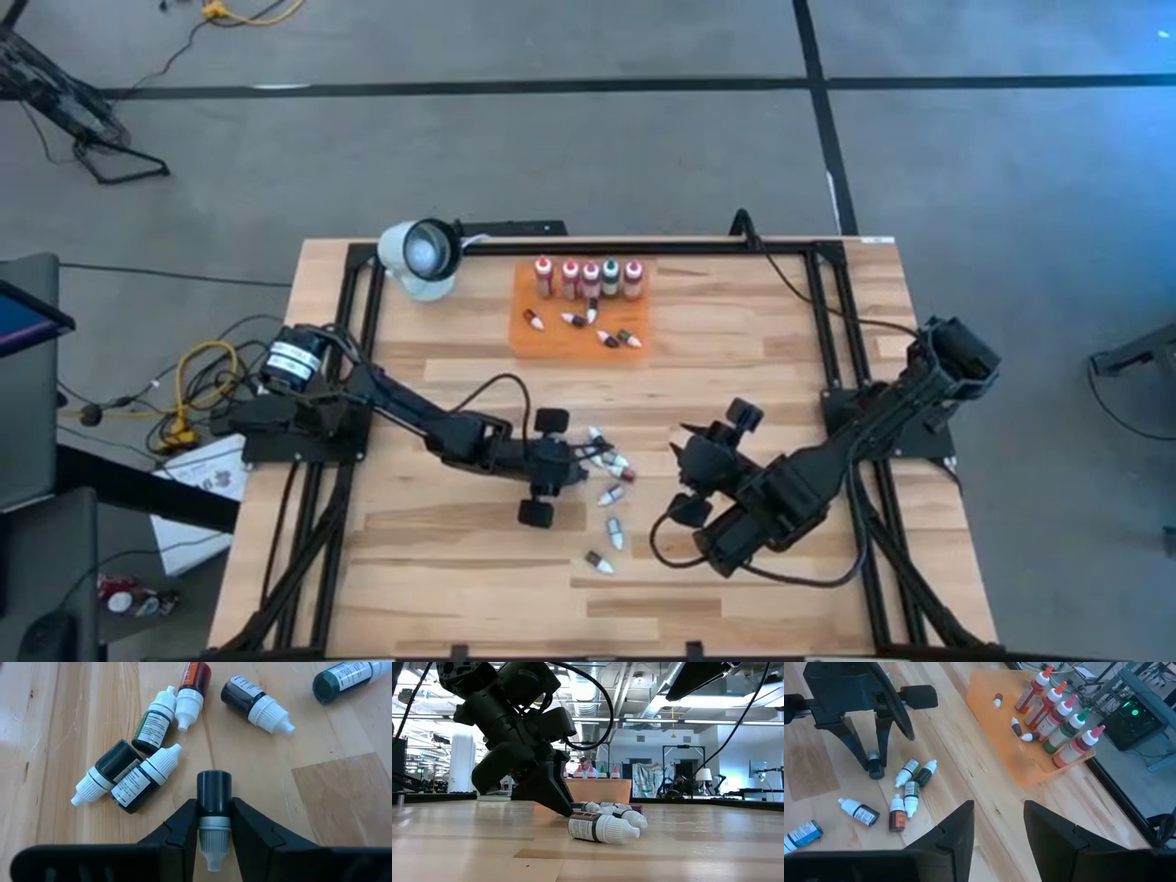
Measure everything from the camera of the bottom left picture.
Input: Is the white cap at <213, 822> farther from the camera than the spot at pixel <42, 777>?
Output: No
Input: Can you tell if the spot at pixel <49, 792> is closer to the camera than the spot at pixel <269, 784>?
Output: No
Input: What is the true 3D distance from the spot at pixel <371, 688> to the white cap at <213, 822>? Reply in plain English.
Output: About 0.128 meters.
